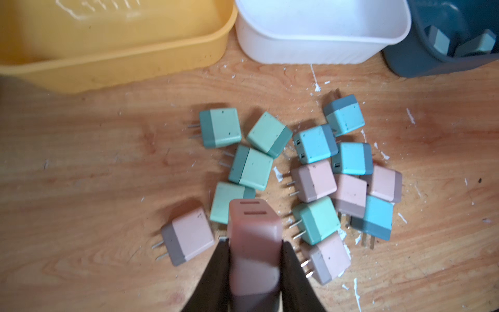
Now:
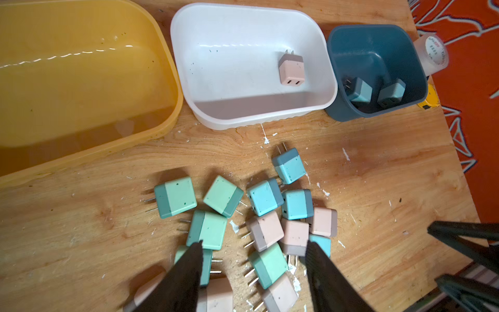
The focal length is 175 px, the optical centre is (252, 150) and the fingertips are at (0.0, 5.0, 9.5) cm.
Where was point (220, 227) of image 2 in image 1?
[266, 165]
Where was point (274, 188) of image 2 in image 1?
[327, 134]
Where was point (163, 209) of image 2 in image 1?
[207, 135]
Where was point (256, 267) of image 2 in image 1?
[303, 218]
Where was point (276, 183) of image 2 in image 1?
[330, 130]
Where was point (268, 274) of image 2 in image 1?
[317, 229]
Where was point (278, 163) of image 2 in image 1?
[333, 109]
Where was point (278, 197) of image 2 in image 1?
[332, 146]
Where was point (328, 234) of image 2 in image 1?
[390, 198]
